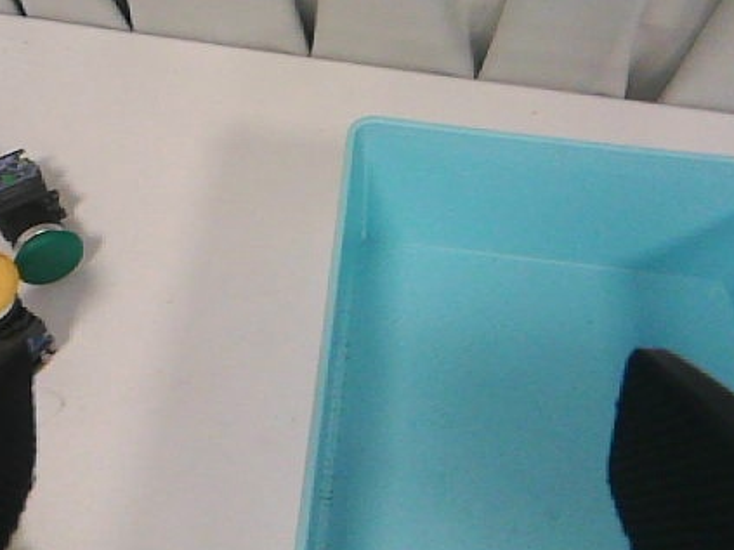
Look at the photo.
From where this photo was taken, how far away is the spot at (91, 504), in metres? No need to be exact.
0.42 metres
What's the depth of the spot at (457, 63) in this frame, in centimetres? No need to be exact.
58 centimetres
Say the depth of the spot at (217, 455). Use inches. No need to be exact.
17 inches
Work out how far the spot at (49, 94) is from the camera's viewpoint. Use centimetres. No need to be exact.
55 centimetres
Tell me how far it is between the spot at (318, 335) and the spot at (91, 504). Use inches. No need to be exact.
6 inches
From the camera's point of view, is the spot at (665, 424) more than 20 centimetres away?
No
